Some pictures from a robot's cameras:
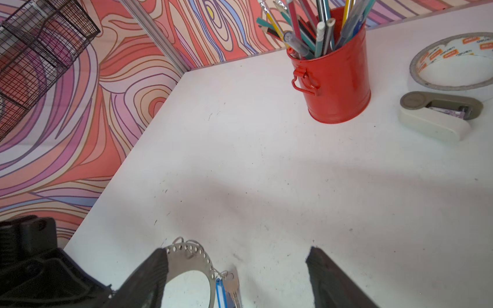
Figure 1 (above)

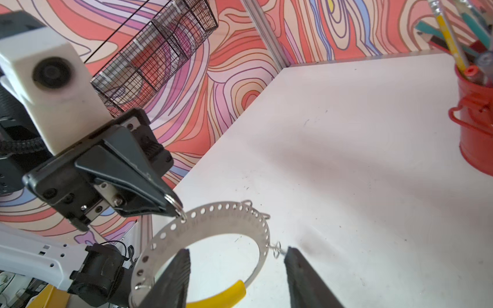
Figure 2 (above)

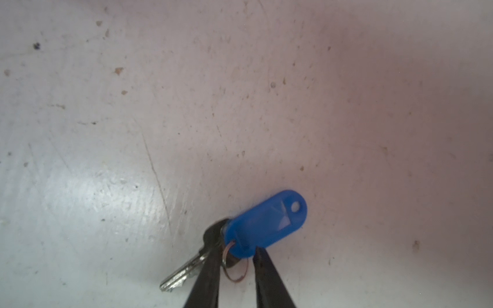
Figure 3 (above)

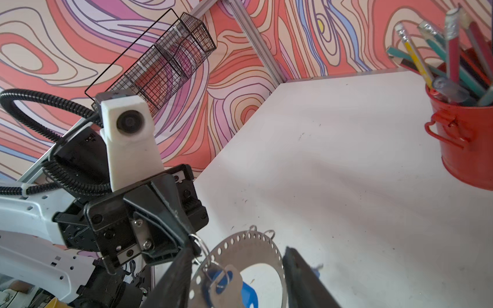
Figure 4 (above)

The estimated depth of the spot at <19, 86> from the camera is 19.1 inches.
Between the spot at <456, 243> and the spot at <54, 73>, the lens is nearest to the spot at <456, 243>.
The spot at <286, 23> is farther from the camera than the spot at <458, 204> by 14.5 inches.
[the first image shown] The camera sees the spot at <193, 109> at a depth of 22.3 inches.
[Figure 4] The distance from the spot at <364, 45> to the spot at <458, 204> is 15.5 inches.
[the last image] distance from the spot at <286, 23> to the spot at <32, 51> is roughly 28.5 inches
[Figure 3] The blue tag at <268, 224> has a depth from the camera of 4.2 inches.
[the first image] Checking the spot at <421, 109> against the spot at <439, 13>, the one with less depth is the spot at <421, 109>.
